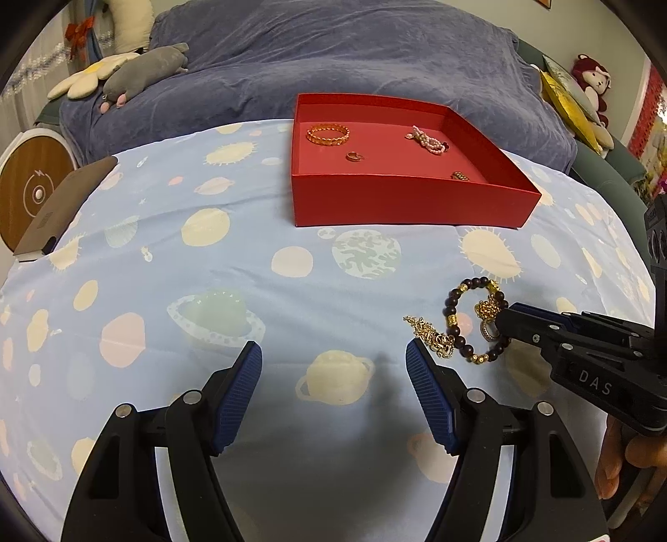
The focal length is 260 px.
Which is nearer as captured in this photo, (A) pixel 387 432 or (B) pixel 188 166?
(A) pixel 387 432

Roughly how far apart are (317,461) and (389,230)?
0.176 metres

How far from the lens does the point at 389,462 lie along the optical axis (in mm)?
111

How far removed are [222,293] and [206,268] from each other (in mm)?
28

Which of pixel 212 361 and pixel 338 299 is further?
pixel 338 299

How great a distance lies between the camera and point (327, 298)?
16.9 cm

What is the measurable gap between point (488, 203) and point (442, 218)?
0.159ft

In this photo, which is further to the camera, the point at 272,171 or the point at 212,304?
the point at 272,171

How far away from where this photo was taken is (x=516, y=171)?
0.708ft

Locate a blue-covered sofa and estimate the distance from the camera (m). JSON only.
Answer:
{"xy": [333, 58], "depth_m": 0.728}

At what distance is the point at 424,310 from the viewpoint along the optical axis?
0.168m

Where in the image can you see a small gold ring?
(354, 156)

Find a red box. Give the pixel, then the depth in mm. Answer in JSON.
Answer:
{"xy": [409, 206], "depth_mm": 197}

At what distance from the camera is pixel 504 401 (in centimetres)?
13.1

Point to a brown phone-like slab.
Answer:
[63, 205]

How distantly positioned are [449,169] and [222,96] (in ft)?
2.368

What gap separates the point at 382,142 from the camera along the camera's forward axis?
30.8 cm

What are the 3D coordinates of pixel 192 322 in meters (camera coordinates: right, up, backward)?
(-0.094, -0.028, -0.151)

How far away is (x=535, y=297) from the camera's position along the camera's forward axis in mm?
181

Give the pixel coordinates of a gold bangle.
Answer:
(329, 135)

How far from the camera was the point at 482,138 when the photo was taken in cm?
26.2

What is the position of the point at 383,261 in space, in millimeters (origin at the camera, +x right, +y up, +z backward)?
(36, 14, -189)
